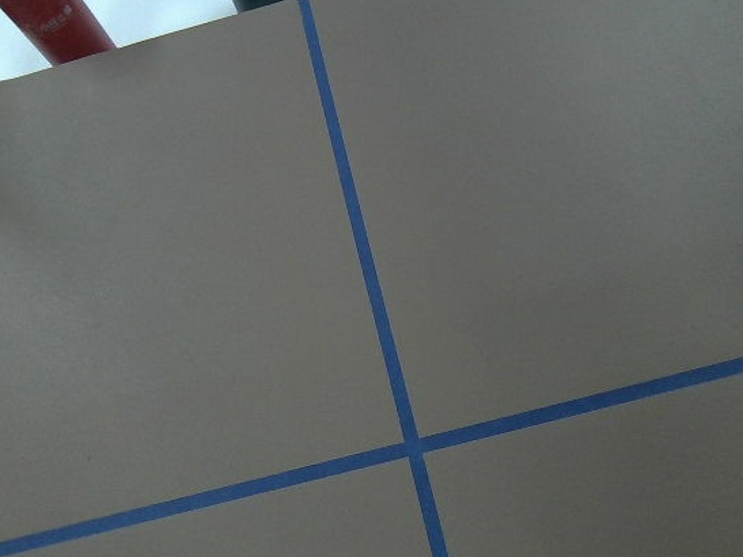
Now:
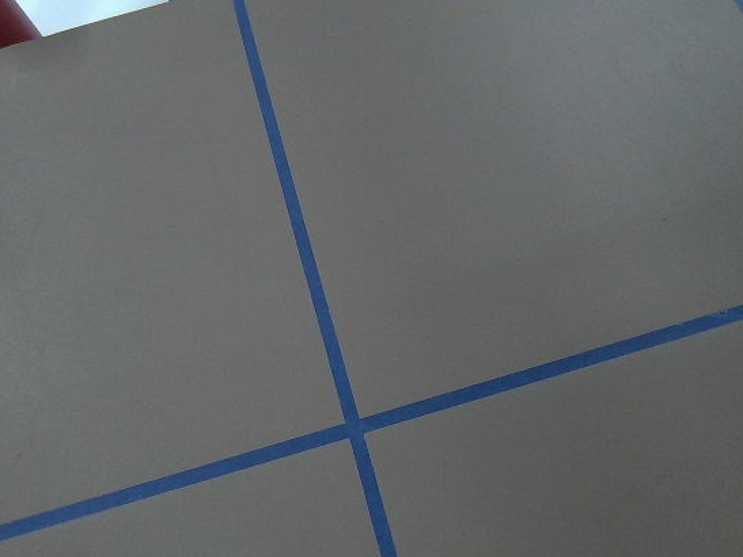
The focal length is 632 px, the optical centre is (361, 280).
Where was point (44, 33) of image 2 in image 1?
[118, 44]
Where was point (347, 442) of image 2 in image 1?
[405, 461]
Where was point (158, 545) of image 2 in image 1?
[218, 553]
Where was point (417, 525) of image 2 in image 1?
[475, 548]
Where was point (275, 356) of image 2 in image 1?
[335, 371]
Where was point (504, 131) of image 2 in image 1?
[573, 148]
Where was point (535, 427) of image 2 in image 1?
[599, 455]
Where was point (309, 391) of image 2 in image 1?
[368, 408]
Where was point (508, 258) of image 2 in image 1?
[574, 280]
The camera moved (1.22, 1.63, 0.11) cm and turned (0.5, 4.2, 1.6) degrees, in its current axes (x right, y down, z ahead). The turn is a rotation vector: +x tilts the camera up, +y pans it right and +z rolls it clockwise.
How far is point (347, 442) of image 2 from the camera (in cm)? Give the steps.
Same point in image 1: (405, 461)
Lens distortion: small
Corrected for the turn = (405, 461) rotated by (-0.5, -4.2, -1.6) degrees = (364, 466)
Shift in y = 466 - 442 = 24 px
Pixels from centre = 466 - 280 = 186 px
Depth = (focal length * move down - pixels from centre * move ahead) / shift = (632 * 1.63 - 186 * 0.11) / 24 = (1030.16 - 20.46) / 24 = 1009.7 / 24 = 42.1 cm
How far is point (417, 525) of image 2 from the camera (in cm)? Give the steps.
Same point in image 1: (475, 548)
Lens distortion: small
Corrected for the turn = (475, 548) rotated by (-0.5, -4.2, -1.6) degrees = (435, 549)
Shift in y = 549 - 525 = 24 px
Pixels from centre = 549 - 280 = 269 px
Depth = (focal length * move down - pixels from centre * move ahead) / shift = (632 * 1.63 - 269 * 0.11) / 24 = (1030.16 - 29.59) / 24 = 1000.57 / 24 = 41.7 cm
